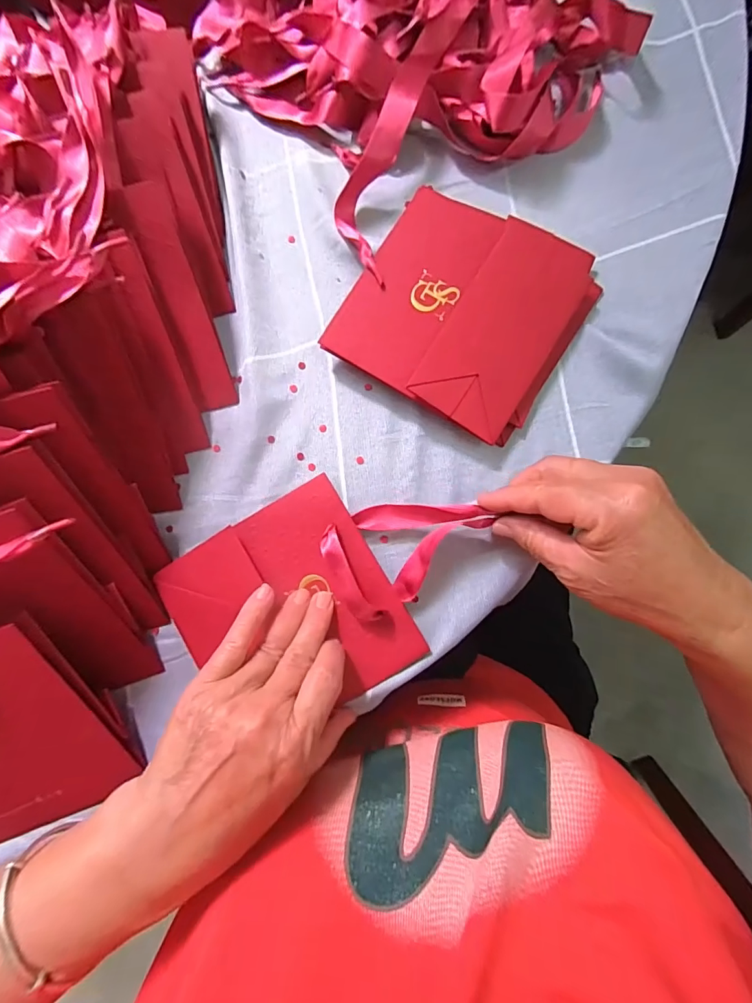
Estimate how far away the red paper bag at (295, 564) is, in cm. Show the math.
Edges: (242, 520), (350, 701)
Real span ≈ 13.9 cm
Span in pixels = √((350 - 242)² + (701 - 520)²) = 211 px
Focal length ≈ 420 px
Distance = focal length · real span / span in pixels = 420 · 13.9 / 211 = 27.7 cm
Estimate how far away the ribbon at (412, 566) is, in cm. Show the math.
Edges: (347, 609), (493, 514)
Real span ≈ 11.4 cm
Span in pixels = √((493 - 347)² + (609 - 514)²) = 174 px
Distance = focal length · real span / span in pixels = 420 · 11.4 / 174 = 27.5 cm
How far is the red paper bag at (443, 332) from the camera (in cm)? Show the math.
Edges: (520, 219), (412, 400)
Real span ≈ 14.8 cm
Span in pixels = √((520 - 412)² + (400 - 219)²) = 211 px
Distance = focal length · real span / span in pixels = 420 · 14.8 / 211 = 29.5 cm
